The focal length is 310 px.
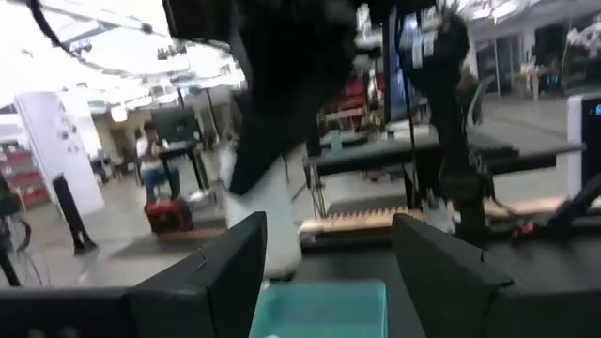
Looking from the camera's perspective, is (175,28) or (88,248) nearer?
(175,28)

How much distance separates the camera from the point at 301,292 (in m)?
0.455

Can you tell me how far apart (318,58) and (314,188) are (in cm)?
95.8

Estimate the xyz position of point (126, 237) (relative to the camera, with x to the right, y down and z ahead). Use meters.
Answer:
(-2.097, 0.774, 3.578)

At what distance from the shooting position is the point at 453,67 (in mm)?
416

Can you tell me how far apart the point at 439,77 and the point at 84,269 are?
356.9cm

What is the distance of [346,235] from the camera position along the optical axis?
2.271 feet

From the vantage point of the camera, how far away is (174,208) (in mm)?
3353

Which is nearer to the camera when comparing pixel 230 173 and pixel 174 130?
pixel 230 173

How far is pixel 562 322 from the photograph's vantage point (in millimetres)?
45

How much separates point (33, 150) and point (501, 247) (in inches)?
189.22

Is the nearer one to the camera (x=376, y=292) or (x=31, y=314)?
(x=31, y=314)

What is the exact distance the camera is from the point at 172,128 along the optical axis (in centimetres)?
381.0

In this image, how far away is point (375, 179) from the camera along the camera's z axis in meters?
3.840

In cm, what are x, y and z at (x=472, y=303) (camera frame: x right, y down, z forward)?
(3.6, 2.8, 6.4)

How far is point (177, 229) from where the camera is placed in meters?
3.425

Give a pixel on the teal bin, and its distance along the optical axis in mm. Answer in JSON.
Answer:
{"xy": [319, 310], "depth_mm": 449}

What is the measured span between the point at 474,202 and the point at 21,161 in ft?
15.706
